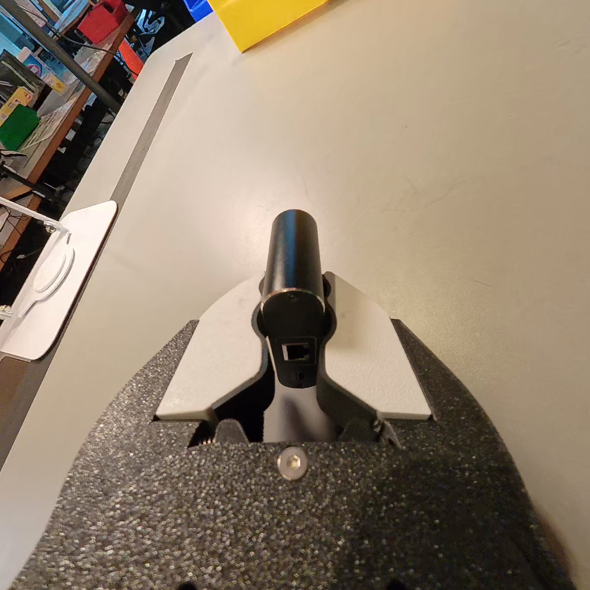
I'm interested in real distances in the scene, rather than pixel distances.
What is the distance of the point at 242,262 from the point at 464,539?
0.20 metres

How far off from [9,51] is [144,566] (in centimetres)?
868.5

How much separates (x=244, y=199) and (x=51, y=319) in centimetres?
28.5

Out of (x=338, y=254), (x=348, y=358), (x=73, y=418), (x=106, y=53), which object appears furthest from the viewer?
(x=106, y=53)

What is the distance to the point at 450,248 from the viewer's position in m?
0.14

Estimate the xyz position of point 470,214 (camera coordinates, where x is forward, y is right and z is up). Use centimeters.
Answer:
(14.6, 10.3, 4.8)

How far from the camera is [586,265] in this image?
0.379 feet

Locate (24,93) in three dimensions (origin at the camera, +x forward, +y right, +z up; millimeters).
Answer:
(1450, -1585, 1180)

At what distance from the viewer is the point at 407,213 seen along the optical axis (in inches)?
6.42

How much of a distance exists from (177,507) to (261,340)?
0.05 meters

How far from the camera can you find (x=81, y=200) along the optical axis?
421 mm

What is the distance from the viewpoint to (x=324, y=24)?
0.967ft

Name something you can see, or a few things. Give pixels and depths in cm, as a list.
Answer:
- dark table strip (151, 127): 40.9 cm
- black tube-shaped switch (293, 252): 9.1 cm

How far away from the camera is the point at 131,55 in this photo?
3201 mm

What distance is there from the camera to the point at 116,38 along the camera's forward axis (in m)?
1.51

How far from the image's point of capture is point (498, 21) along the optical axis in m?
0.19

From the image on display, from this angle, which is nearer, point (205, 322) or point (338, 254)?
point (205, 322)

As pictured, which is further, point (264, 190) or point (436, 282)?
point (264, 190)
